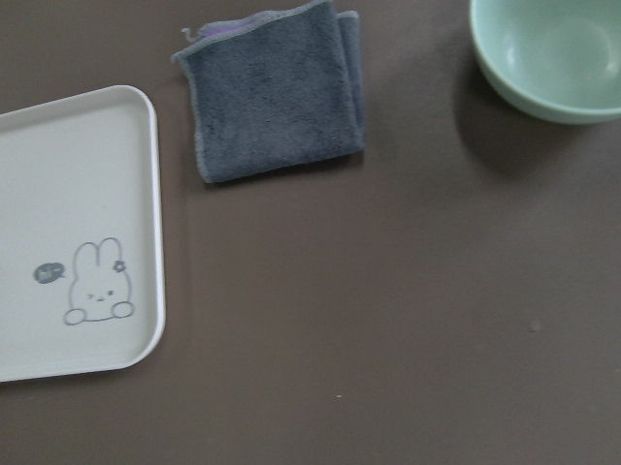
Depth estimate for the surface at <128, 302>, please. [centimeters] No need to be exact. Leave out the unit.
35
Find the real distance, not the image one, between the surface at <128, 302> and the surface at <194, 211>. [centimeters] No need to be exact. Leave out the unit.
9
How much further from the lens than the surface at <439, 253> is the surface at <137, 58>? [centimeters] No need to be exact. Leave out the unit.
9
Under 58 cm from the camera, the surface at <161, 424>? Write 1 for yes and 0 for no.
1
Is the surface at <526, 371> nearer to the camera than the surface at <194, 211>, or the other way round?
surface at <526, 371>
